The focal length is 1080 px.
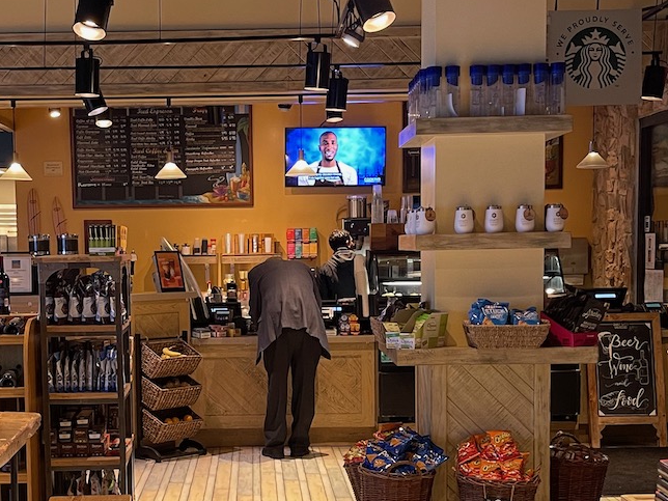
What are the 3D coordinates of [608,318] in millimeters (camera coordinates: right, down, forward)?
(2173, 562, 8875)

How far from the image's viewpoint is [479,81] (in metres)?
5.79

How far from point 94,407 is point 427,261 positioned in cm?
204

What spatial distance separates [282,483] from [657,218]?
6268mm

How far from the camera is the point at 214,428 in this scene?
9.22 m

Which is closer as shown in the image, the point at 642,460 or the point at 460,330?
the point at 460,330

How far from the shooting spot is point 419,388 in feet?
20.2

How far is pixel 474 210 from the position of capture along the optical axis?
589cm

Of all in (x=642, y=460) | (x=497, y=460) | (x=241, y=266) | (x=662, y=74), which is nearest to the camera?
(x=497, y=460)

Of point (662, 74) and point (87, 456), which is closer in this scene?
point (87, 456)

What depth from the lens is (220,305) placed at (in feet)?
31.2

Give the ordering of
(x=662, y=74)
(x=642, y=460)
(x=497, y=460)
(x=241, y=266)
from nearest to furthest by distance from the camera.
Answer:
(x=497, y=460) → (x=642, y=460) → (x=662, y=74) → (x=241, y=266)

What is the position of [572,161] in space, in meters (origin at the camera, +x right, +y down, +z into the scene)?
(2.91, -1.07, 13.89)

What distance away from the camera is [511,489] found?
542 cm

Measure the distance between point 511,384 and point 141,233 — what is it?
8636mm

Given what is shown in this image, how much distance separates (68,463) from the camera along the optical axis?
5.73 meters

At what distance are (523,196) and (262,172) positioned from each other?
7896 millimetres

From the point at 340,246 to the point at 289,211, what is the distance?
3688 mm

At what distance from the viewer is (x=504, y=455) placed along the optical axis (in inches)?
216

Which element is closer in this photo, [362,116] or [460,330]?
[460,330]

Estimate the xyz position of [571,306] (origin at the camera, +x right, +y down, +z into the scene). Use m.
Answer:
(1.78, 0.44, 8.40)

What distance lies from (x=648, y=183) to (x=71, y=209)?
6.88 meters

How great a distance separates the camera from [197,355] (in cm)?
874
